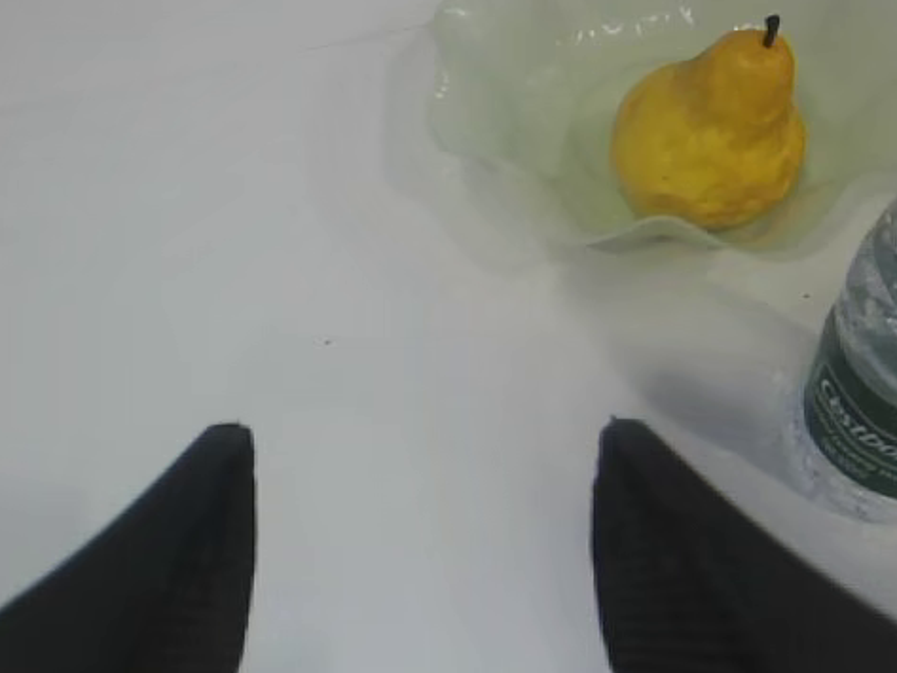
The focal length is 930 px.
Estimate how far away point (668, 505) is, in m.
0.10
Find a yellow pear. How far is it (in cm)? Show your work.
Location: (710, 131)
Endpoints: (684, 62), (746, 223)
Size in the image = sqrt((746 - 684)^2 + (223 - 62)^2) = 173 px
Actual size ≈ 6.8 cm
Depth = focal length * actual size / size in the image = 930 * 6.8 / 173 = 36.6 cm
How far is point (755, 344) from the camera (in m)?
0.36
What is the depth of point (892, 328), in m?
0.24
